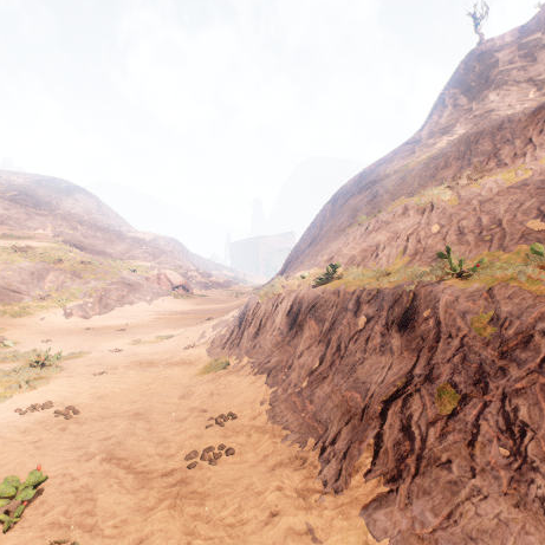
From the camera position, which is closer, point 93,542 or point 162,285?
point 93,542

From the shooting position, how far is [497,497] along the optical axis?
3.37 meters

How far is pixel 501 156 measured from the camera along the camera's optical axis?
43.0 feet

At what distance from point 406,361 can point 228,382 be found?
14.6 feet

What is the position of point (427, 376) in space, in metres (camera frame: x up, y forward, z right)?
(-1.34, 5.00, 1.95)

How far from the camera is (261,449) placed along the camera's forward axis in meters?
5.77

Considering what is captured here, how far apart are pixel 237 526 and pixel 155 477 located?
1.78m

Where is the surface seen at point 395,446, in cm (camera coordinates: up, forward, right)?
(-198, 435, 137)

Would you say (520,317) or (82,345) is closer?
(520,317)

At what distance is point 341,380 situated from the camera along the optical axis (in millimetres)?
6477

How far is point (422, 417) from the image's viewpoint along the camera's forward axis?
177 inches

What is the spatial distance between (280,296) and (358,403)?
6.16 meters

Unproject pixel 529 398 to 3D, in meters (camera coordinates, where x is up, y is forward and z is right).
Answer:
(-1.28, 4.01, 2.53)

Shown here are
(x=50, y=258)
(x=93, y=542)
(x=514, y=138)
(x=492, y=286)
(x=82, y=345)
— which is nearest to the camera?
(x=93, y=542)

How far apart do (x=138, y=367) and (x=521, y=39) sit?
123ft

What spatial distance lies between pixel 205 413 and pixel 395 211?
369 inches

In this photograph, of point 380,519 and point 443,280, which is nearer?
point 380,519

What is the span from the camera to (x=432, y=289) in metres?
6.39

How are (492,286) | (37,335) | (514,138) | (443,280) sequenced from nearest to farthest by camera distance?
(492,286) → (443,280) → (514,138) → (37,335)

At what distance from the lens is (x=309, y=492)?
443cm

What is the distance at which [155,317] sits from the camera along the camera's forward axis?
26.3 m

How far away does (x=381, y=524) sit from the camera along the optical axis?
3.64m

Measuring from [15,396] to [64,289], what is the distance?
2213 centimetres
